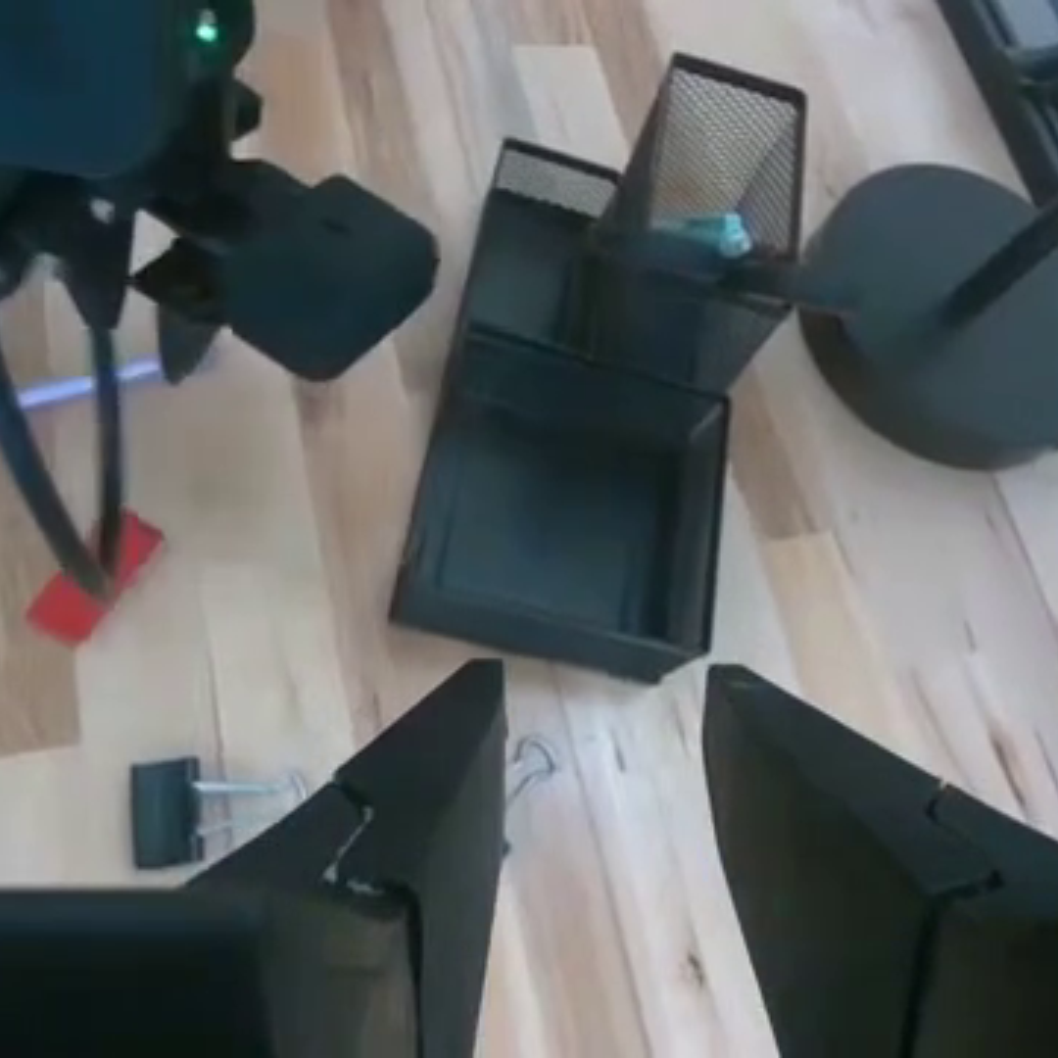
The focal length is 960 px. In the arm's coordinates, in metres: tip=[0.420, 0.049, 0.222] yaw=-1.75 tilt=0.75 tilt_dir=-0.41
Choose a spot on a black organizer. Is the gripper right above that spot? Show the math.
Black organizer: pixel (615, 327)
Where the gripper would land: (399, 831)
Offset right in the picture: about 0.062 m
Offset up in the picture: about 0.170 m
Picture right, in the arm's axes = (cos(yaw), sin(yaw)) = (cos(-1.75), sin(-1.75)) = (-0.178, -0.984)
Picture up, in the arm's axes = (-sin(yaw), cos(yaw)) = (0.984, -0.178)
Move = offset right * picture right + offset up * picture up = 0.062 * (-0.178, -0.984) + 0.170 * (0.984, -0.178) = (0.156, -0.091) m
Target = tip + move = (0.420, 0.049) + (0.156, -0.091) = (0.576, -0.042) m
Distance to move = sqrt(0.156^2 + (-0.091)^2) = 0.181 m
Lined up (within 0.02 m)? 0.181 >= 0.02, so no
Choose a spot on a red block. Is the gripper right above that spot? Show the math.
Red block: pixel (66, 615)
Where the gripper would land: (399, 831)
Offset right in the picture: about -0.117 m
Offset up in the picture: about 0.065 m
Picture right, in the arm's axes = (cos(yaw), sin(yaw)) = (cos(-1.75), sin(-1.75)) = (-0.178, -0.984)
Picture up, in the arm's axes = (-sin(yaw), cos(yaw)) = (0.984, -0.178)
Move = offset right * picture right + offset up * picture up = -0.117 * (-0.178, -0.984) + 0.065 * (0.984, -0.178) = (0.085, 0.104) m
Target = tip + move = (0.420, 0.049) + (0.085, 0.104) = (0.505, 0.153) m
Distance to move = sqrt(0.085^2 + 0.104^2) = 0.134 m
Lined up (within 0.02 m)? 0.134 >= 0.02, so no
